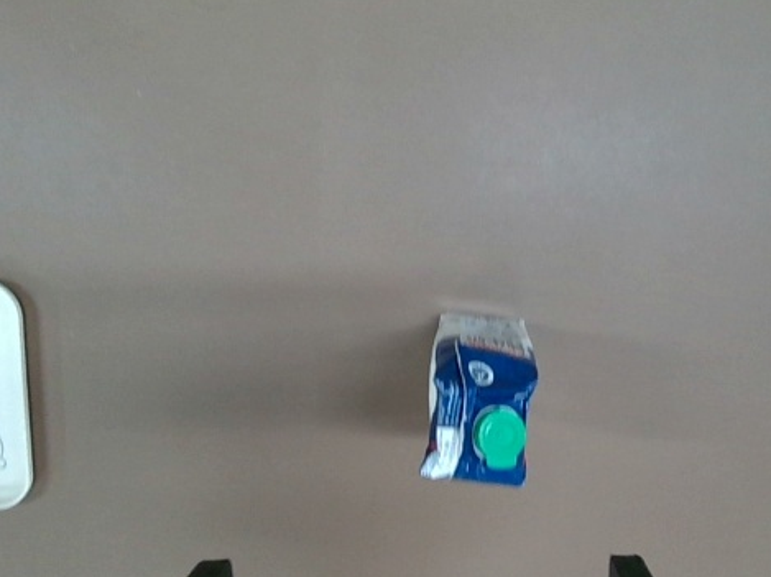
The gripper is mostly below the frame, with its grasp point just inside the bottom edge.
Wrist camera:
How far should the hand move laterally to line up with the green cap at (x=498, y=424)?

Right: 0.034 m.

Estimate how much forward motion is left before the fingertips come level with the green cap at (x=498, y=424).

~0.225 m.

